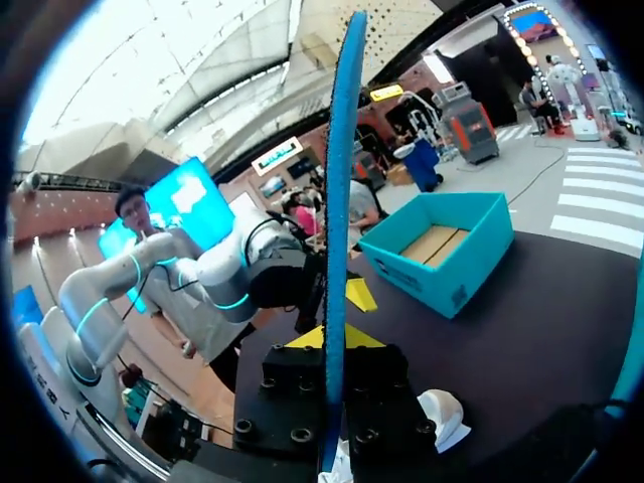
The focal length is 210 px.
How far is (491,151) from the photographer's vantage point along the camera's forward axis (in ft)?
8.87

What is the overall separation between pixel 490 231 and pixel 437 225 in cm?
35.4

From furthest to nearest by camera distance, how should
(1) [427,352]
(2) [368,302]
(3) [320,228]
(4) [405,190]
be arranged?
(4) [405,190]
(3) [320,228]
(1) [427,352]
(2) [368,302]

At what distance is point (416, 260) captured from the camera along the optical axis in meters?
0.64

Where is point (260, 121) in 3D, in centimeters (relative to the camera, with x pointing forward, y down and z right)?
(522.5, -377.1, -226.1)

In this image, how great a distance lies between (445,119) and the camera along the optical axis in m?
2.96

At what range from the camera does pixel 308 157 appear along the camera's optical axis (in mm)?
6535

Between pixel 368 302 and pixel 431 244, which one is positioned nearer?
pixel 368 302

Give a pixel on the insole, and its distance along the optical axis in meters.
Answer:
[341, 201], 0.062 meters

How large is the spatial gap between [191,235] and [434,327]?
4.783ft

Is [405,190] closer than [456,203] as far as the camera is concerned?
No

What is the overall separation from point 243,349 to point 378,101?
6.32 metres

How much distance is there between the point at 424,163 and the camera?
10.199 ft

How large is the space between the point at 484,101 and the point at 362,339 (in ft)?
18.69

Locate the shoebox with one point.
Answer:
(443, 253)

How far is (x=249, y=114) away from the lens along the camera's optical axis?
16.152 ft

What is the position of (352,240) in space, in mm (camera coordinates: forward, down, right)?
(2003, -63, 158)

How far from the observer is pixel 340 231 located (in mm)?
64

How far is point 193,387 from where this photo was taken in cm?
202.9
